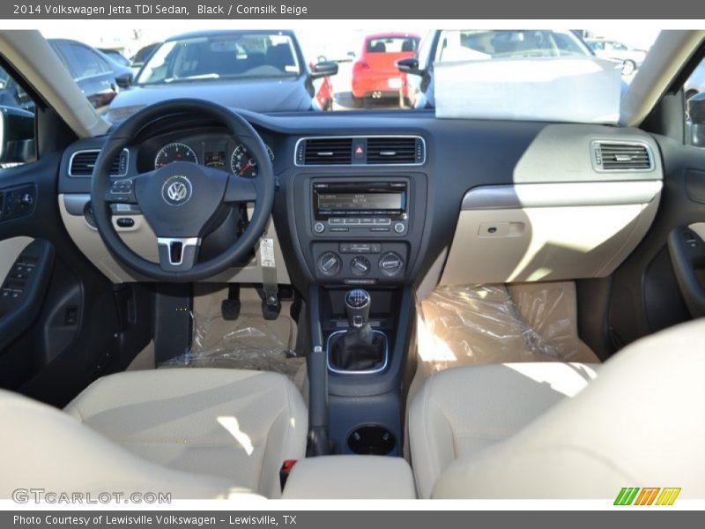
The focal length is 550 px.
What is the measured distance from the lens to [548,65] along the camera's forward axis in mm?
2225

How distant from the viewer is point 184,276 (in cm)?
173

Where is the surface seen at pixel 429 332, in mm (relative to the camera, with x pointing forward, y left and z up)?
(2840, -398, -352)

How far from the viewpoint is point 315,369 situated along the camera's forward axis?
2.01 metres

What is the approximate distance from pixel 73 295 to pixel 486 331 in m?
1.96

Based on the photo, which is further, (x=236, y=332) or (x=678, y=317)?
(x=236, y=332)

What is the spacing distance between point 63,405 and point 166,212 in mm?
1022

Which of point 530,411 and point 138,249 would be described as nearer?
point 530,411

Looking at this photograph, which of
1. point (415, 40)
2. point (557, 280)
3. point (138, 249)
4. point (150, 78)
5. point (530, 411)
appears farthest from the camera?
point (415, 40)

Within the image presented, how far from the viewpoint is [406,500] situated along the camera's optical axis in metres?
0.94

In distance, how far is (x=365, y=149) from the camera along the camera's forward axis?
2076mm

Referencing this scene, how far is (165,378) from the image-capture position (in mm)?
1699

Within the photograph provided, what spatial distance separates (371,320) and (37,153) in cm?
152

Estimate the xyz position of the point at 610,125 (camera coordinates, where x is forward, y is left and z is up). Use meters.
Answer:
(2.24, -1.05, 0.56)

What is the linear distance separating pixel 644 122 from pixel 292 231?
1489mm

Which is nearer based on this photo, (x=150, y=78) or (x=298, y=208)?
(x=298, y=208)

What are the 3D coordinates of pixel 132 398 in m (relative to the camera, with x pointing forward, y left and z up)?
(1.64, 0.65, -0.40)

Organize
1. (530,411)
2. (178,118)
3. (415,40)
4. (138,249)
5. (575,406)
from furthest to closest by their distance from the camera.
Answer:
(415,40), (138,249), (178,118), (530,411), (575,406)

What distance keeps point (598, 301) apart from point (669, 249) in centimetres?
52

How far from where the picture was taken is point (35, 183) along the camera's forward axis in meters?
2.15

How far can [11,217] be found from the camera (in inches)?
80.1

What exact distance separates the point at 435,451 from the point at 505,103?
4.77ft

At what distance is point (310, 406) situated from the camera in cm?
194
